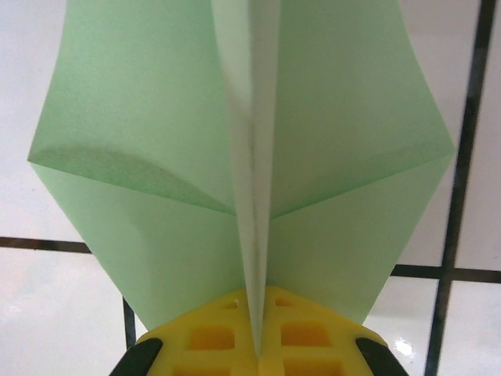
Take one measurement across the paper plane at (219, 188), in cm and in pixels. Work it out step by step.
Physical span ≈ 11.3 cm
Edges: (47, 188), (435, 188)
Span in the image = 435 − 47 = 388 px
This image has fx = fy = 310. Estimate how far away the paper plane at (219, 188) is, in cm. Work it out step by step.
Distance from the camera = focal length × physical span / span in the image = 310 × 11.3 / 388 = 9.0 cm
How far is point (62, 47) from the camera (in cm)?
8.5
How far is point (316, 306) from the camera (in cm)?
7.7
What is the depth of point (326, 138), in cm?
8.3
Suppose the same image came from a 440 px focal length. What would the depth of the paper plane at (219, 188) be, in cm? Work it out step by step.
Distance from the camera = focal length × physical span / span in the image = 440 × 11.3 / 388 = 12.8 cm
